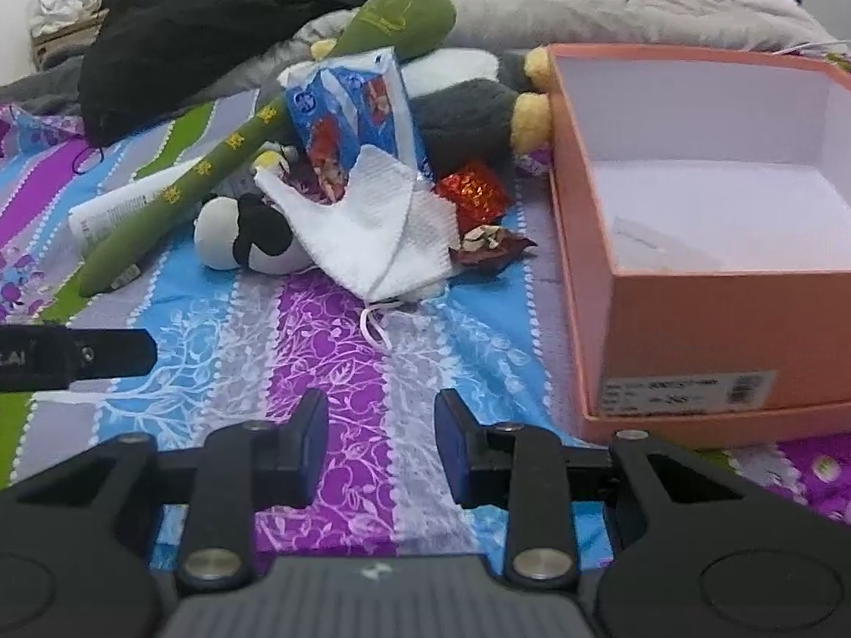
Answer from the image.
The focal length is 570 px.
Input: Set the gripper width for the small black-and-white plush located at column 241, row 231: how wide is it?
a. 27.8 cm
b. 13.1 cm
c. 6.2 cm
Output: c
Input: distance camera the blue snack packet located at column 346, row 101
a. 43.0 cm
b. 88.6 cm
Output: a
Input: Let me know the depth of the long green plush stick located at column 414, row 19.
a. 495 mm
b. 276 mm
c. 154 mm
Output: a
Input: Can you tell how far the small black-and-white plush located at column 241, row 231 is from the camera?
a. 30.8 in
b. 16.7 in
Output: b
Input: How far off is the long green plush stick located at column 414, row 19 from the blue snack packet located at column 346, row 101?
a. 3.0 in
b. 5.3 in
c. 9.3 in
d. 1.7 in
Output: b
